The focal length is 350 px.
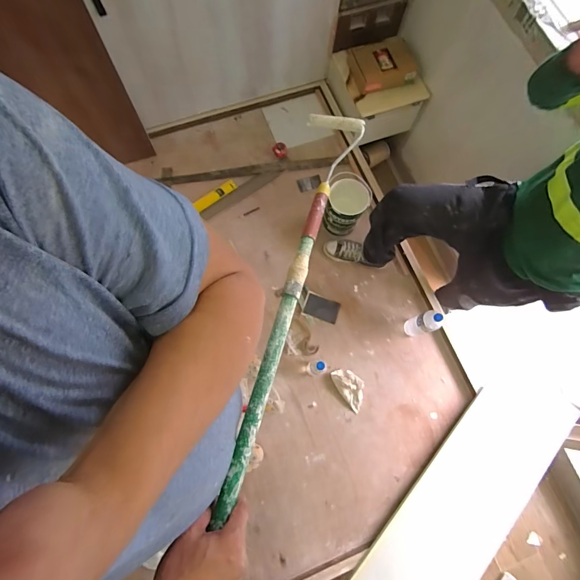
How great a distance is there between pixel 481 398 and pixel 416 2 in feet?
5.72

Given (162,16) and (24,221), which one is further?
(162,16)

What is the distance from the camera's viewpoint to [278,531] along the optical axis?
1303 mm

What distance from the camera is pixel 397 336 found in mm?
1549

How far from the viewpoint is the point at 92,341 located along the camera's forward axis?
0.22 meters

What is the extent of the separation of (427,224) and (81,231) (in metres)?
1.09

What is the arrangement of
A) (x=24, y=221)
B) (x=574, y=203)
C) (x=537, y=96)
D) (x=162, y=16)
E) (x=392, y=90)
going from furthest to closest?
(x=392, y=90) > (x=162, y=16) > (x=574, y=203) > (x=537, y=96) > (x=24, y=221)

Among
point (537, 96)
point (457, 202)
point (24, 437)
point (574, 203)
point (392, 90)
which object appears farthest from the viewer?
point (392, 90)

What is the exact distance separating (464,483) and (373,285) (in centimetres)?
85.4

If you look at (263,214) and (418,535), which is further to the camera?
(263,214)

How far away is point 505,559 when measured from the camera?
161.7 cm

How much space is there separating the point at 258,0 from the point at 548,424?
6.710 ft

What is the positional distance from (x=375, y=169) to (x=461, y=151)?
0.68 m

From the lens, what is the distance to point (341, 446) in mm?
1434

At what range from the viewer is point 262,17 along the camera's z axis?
1307 millimetres

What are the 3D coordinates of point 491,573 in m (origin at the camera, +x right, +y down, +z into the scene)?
(0.918, 1.293, 1.607)

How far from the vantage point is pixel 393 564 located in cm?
122.5

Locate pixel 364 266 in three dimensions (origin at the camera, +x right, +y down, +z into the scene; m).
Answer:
(0.342, -0.108, 1.620)

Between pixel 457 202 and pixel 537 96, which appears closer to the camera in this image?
pixel 537 96

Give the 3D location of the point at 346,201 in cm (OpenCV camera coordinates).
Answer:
(25.9, -40.4, 160.2)

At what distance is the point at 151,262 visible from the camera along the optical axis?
0.24m

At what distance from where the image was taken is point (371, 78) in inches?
63.65

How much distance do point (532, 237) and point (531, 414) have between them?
3.101 ft
